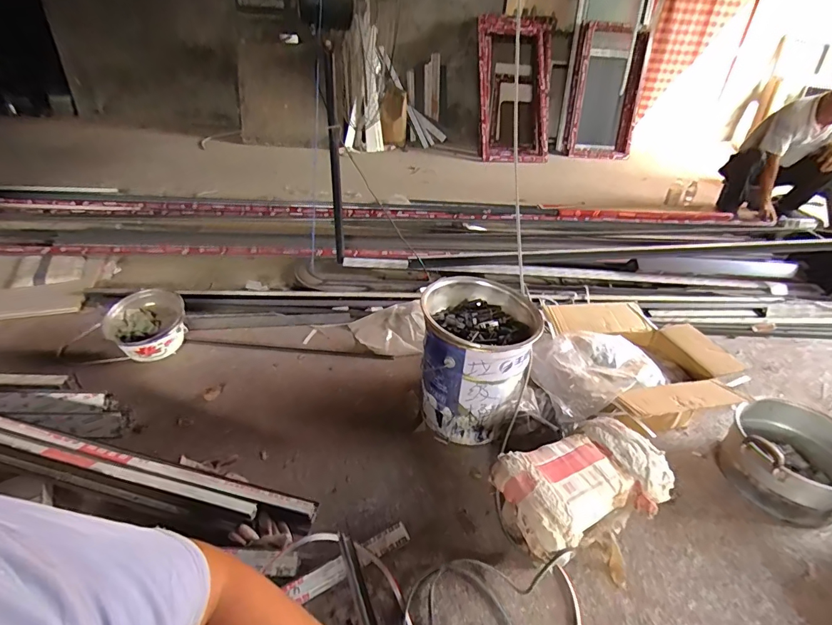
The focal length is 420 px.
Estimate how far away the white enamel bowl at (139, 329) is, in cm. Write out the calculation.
Edge pixels: (101, 327), (187, 327)
Physical span: about 28.8 cm
Span in pixels = 187 - 101 = 86 px
Distance = focal length * physical span / span in pixels = 420 * 28.8 / 86 = 140.7 cm
